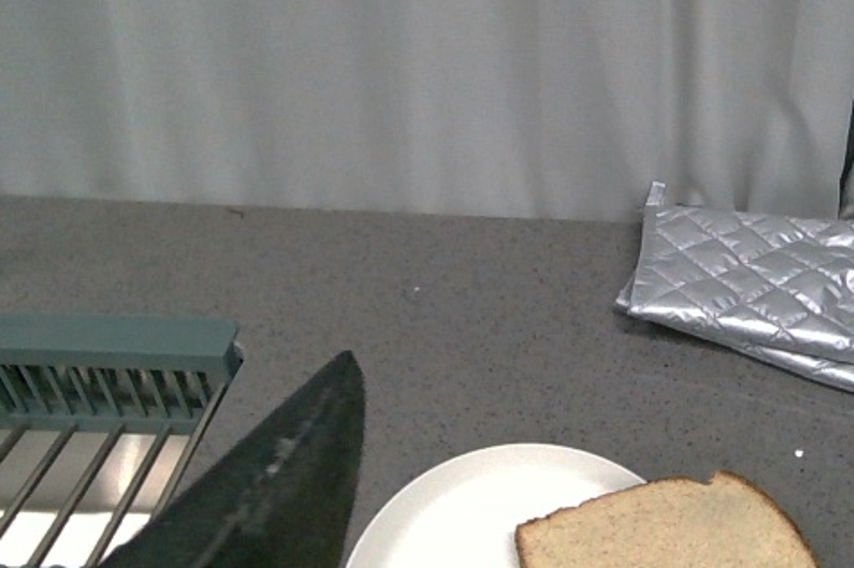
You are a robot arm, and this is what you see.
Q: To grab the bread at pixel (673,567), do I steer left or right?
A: right
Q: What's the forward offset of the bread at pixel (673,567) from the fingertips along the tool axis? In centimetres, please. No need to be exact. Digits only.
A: 15
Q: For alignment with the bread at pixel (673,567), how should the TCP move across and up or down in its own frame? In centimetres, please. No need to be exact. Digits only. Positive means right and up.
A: (6, -25)
